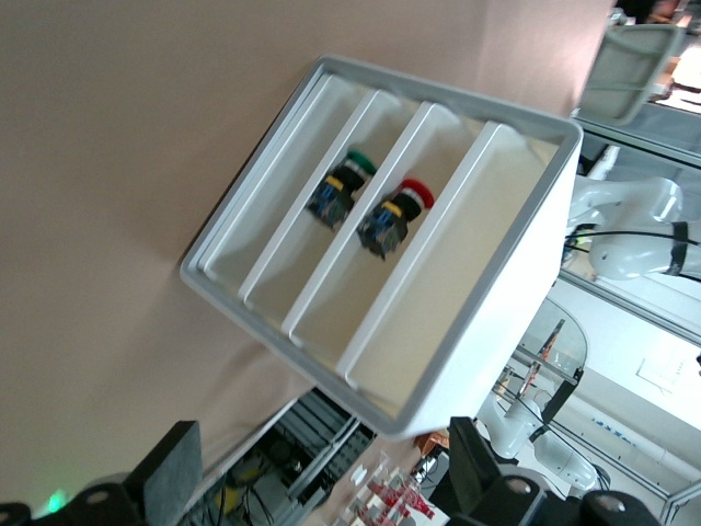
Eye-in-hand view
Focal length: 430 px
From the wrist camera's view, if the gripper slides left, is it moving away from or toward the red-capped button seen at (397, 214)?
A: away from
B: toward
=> A
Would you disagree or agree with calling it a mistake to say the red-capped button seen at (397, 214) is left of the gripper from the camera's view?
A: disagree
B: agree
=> B
